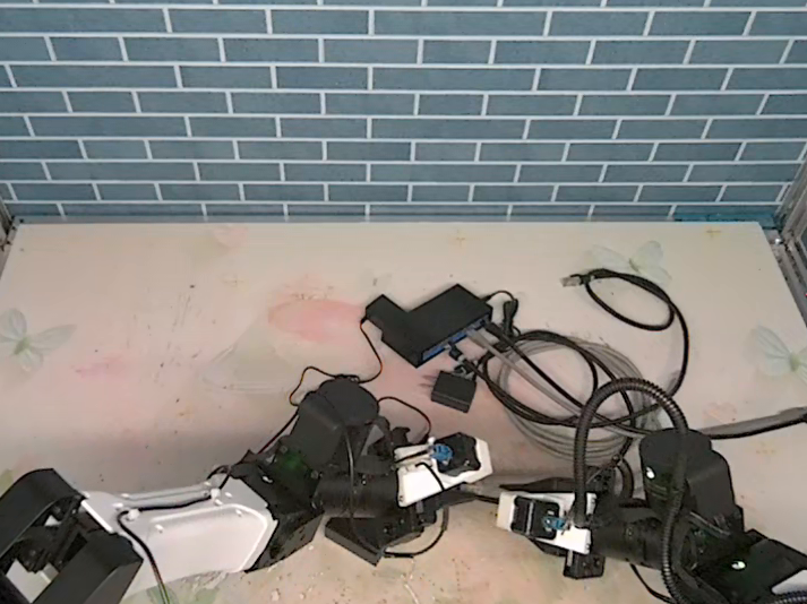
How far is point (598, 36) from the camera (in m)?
1.043
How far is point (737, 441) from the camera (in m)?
0.993
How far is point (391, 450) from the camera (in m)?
0.803
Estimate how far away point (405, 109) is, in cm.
112.1
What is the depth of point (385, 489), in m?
0.765
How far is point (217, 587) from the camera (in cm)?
89.0
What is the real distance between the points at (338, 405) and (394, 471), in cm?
10.7
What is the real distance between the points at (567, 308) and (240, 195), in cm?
50.6
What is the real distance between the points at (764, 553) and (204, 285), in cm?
76.9
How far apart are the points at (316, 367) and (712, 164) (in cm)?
64.4
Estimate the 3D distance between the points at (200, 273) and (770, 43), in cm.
80.8
